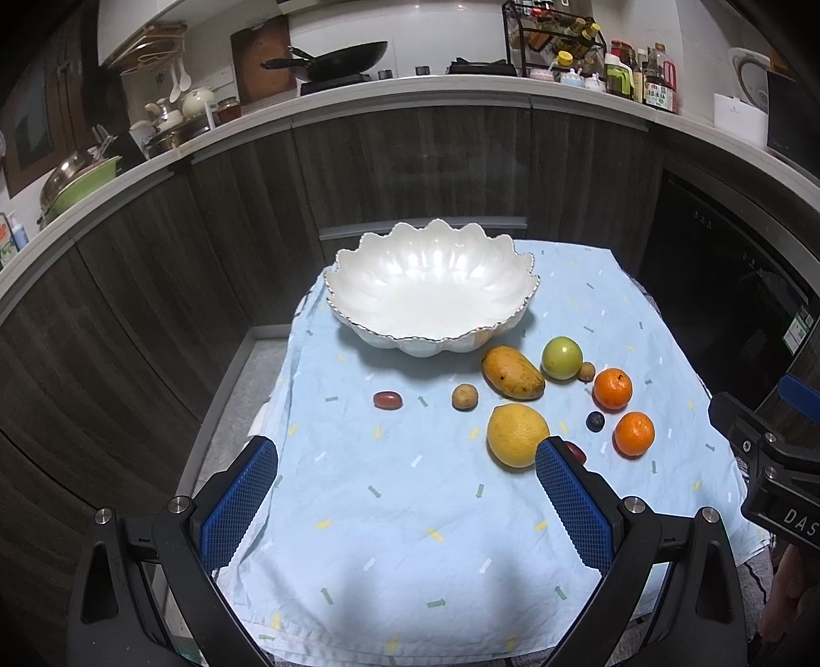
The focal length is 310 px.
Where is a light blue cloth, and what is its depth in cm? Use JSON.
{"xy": [359, 539], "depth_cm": 23.4}
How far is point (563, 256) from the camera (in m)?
0.510
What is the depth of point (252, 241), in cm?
84.7
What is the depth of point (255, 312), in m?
1.060
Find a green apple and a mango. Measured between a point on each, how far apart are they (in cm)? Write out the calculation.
Green apple: at (562, 358), depth ≈ 31.0 cm
Mango: at (513, 380), depth ≈ 31.1 cm
Gap in the image plane ≈ 6.3 cm
Depth gap = 31.1 - 31.0 = 0.1 cm
Total distance = √(gap in the image plane² + depth gap²) = √(6.3² + 0.1²) = 6.3 cm
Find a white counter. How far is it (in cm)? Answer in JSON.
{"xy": [410, 87], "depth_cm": 52.1}
